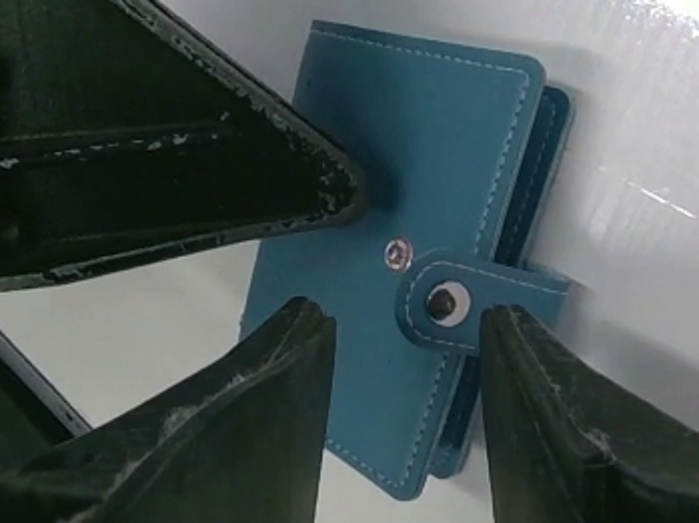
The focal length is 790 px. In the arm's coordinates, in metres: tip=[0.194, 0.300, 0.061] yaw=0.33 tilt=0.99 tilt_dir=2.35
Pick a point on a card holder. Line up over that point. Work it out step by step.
Card holder: pixel (455, 129)
Where the gripper would land: (477, 311)
Error right in the picture: about -0.008 m
Error up in the picture: about 0.041 m
Picture right, in the arm's axes = (cos(yaw), sin(yaw)) = (cos(0.33), sin(0.33)) = (0.946, 0.324)
Picture up, in the arm's axes = (-sin(yaw), cos(yaw)) = (-0.324, 0.946)
Move = error right * picture right + error up * picture up = -0.008 * (0.946, 0.324) + 0.041 * (-0.324, 0.946) = (-0.021, 0.036) m
Goal = tip + move = (0.194, 0.300) + (-0.021, 0.036) = (0.173, 0.336) m
Distance to move = sqrt((-0.021)^2 + 0.036^2) = 0.042 m
Already lined up (within 0.02 m)? 0.042 >= 0.02, so no
